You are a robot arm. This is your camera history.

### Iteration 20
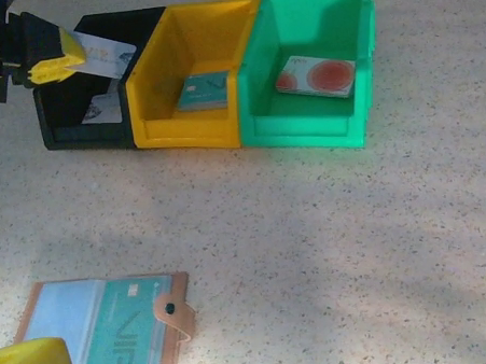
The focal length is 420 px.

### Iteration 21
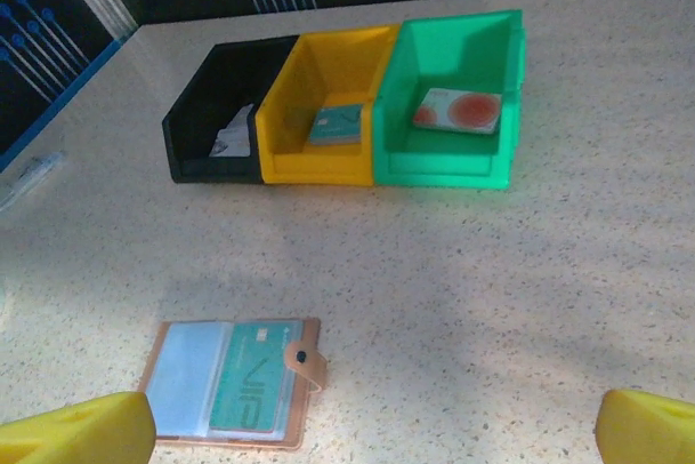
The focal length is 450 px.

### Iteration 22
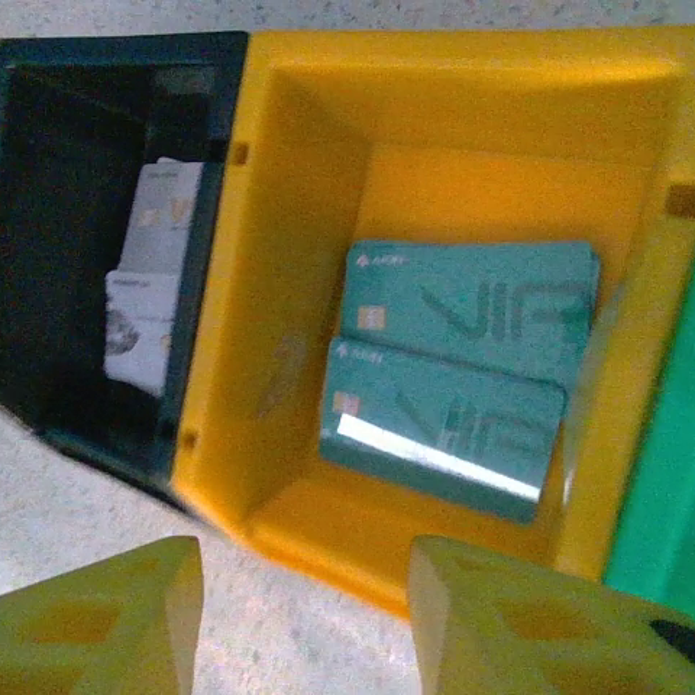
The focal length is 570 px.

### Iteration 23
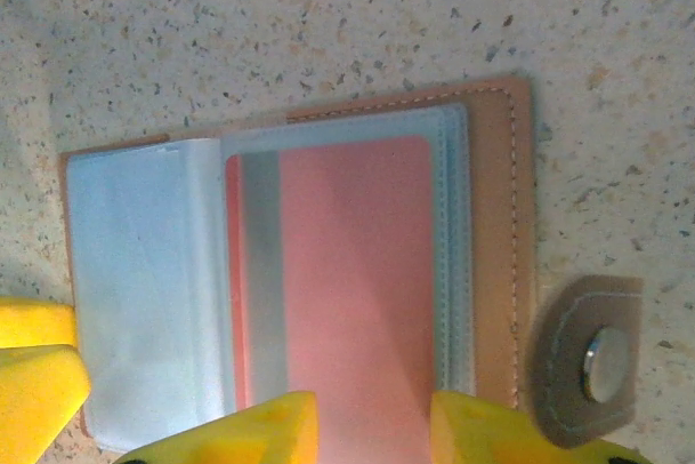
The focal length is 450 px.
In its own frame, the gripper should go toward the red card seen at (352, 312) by 5 millimetres left and 13 millimetres up.
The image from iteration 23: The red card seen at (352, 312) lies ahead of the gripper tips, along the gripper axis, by 18 millimetres.
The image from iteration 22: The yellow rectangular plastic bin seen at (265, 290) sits 108 millimetres from the gripper's fingertips.
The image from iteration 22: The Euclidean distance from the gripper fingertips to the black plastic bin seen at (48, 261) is 207 millimetres.
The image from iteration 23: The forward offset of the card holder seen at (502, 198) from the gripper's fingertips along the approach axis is 20 millimetres.
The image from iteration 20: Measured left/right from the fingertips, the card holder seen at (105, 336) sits 145 millimetres left.
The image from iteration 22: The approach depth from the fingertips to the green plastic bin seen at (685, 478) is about 26 millimetres.
